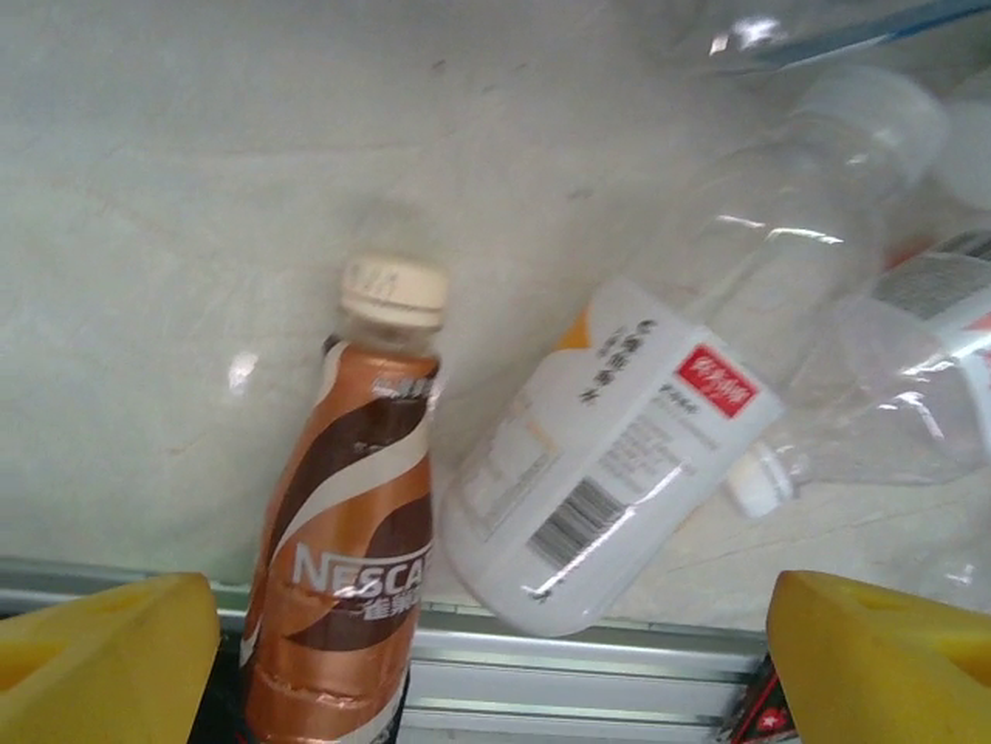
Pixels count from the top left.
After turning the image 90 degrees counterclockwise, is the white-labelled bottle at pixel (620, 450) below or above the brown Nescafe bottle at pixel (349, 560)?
Above
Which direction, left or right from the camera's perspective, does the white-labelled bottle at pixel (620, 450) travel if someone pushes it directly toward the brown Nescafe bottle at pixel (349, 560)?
Left
